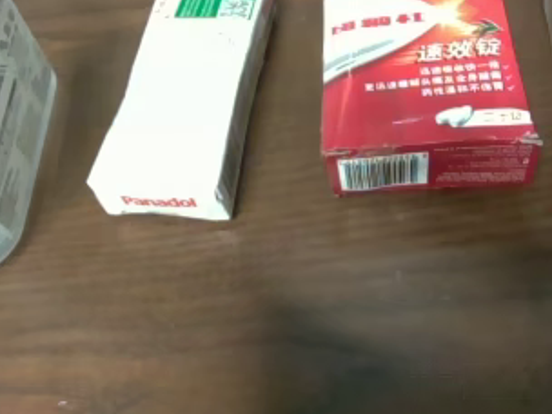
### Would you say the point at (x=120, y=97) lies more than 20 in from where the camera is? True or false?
False.

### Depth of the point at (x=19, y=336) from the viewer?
About 21.7 cm.

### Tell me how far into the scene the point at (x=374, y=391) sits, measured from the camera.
The point at (x=374, y=391) sits about 18.4 cm away.

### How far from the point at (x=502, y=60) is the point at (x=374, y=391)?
It comes to 12.0 cm.

